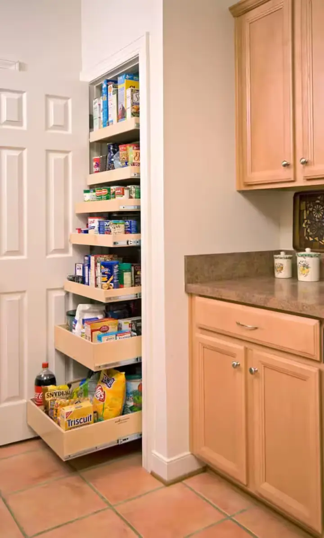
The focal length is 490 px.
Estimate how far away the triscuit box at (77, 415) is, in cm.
223.2
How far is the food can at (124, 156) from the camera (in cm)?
241.2
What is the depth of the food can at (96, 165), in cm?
265.0
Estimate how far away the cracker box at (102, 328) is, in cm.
233.2
